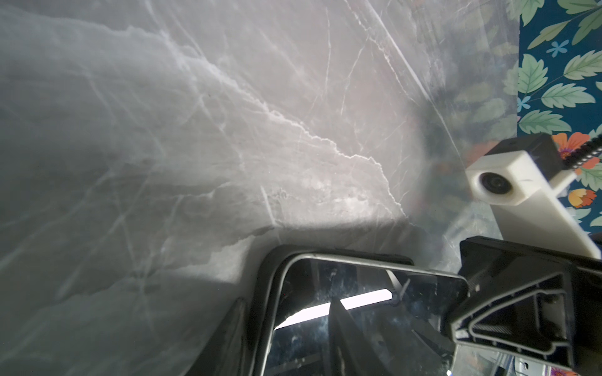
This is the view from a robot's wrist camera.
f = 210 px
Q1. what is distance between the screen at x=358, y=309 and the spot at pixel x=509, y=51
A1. ~0.554m.

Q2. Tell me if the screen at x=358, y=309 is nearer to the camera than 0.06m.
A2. No.

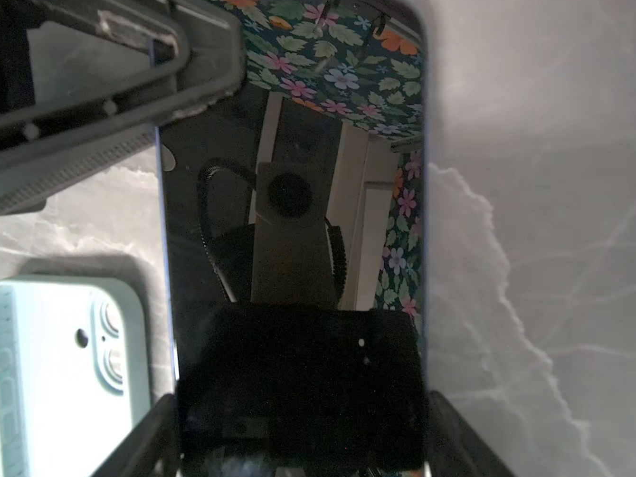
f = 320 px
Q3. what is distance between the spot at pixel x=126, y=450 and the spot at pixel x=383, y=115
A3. ~0.101m.

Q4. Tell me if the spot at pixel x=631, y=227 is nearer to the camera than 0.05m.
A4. No.

